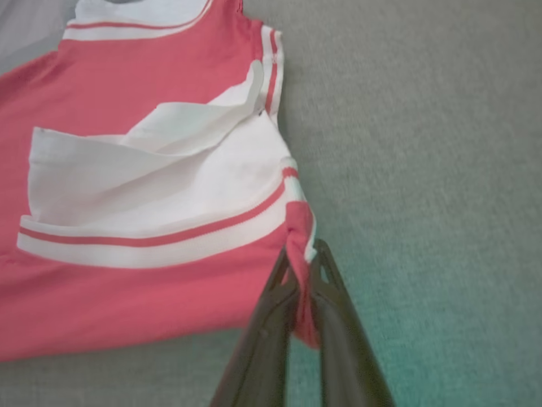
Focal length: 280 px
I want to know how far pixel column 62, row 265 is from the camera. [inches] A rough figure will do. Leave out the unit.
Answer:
6
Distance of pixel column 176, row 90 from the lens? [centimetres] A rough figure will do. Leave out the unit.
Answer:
20
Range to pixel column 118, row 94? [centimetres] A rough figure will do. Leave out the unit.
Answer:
21
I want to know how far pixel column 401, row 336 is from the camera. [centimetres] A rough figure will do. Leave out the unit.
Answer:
12
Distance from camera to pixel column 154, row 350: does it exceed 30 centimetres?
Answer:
no
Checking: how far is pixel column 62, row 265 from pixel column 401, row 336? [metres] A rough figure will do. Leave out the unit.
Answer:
0.18
